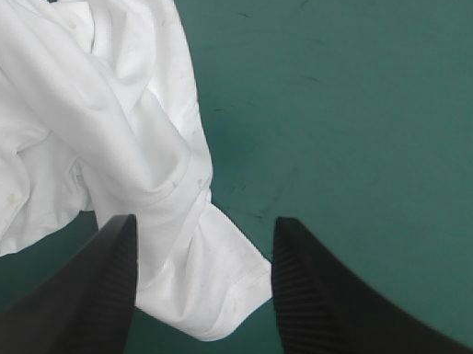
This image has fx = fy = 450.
<question>In this camera frame, is the T-shirt at (193, 290) above or below where the gripper is pointing, i.e. should it move up or down?</question>
<answer>Down.</answer>
<question>How much more forward travel do the fingers need to be level with the T-shirt at (193, 290)?</question>
<answer>Approximately 10 centimetres.</answer>
